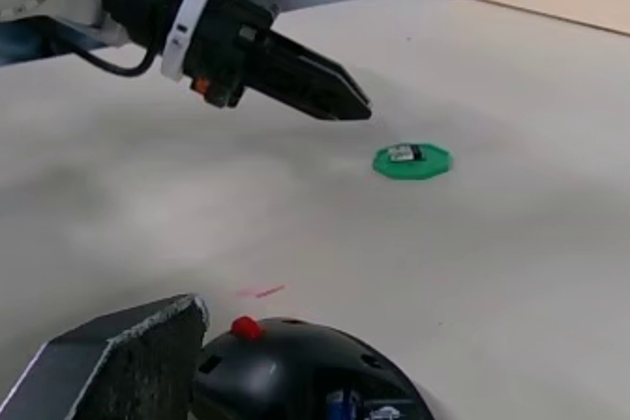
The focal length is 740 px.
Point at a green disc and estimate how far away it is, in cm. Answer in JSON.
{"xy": [405, 160], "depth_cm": 43.5}
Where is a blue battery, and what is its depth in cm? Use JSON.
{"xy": [342, 404], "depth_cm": 23.1}
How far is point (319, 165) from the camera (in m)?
0.443
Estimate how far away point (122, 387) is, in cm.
7.4
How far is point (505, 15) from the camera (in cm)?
76.8
